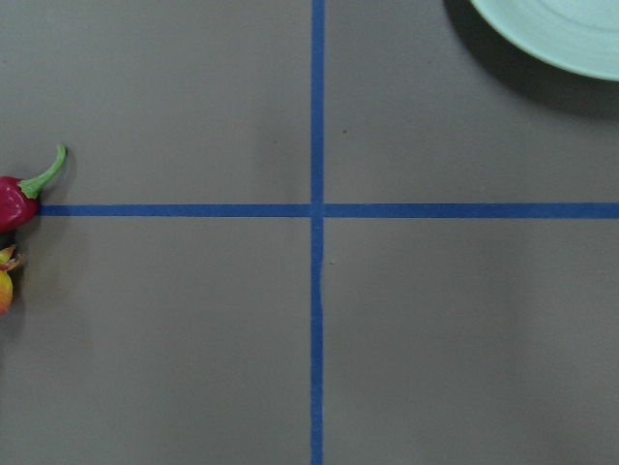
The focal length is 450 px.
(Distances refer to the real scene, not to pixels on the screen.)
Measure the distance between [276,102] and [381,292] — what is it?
0.539 ft

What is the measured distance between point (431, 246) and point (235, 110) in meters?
0.18

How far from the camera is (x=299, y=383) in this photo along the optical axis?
0.34m

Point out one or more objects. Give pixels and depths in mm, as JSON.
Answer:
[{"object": "mint plate", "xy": [552, 39], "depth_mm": 278}]

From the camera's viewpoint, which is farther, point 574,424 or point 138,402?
point 138,402

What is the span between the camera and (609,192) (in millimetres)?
281

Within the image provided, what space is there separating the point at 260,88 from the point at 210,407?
0.26 meters

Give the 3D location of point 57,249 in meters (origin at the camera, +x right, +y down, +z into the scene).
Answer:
(-0.229, 0.017, 0.405)

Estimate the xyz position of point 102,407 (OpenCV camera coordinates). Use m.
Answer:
(-0.184, 0.156, 0.395)

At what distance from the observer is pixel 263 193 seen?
348 mm

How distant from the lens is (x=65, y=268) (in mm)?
403

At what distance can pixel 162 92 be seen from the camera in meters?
0.37

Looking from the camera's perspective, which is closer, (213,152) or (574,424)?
(574,424)

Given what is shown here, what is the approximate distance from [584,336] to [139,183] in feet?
1.16

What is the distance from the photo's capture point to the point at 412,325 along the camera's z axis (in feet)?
1.04

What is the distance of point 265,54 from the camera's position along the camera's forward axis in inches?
13.60

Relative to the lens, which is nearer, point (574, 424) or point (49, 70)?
point (574, 424)

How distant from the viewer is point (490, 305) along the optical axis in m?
0.30
